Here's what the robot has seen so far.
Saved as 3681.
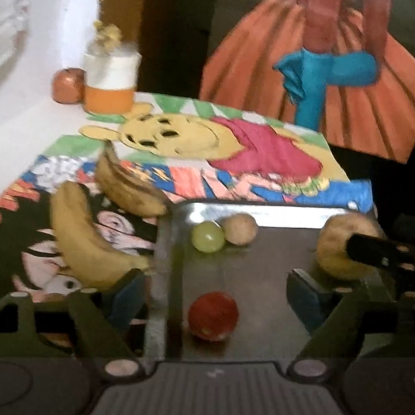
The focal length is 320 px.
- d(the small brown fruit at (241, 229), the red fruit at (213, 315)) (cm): 9.2
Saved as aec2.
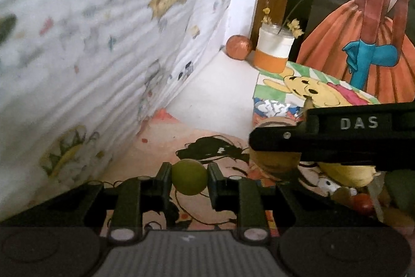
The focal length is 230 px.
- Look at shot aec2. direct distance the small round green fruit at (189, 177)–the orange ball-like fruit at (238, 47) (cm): 44.0
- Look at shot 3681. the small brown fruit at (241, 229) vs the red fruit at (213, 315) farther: small brown fruit
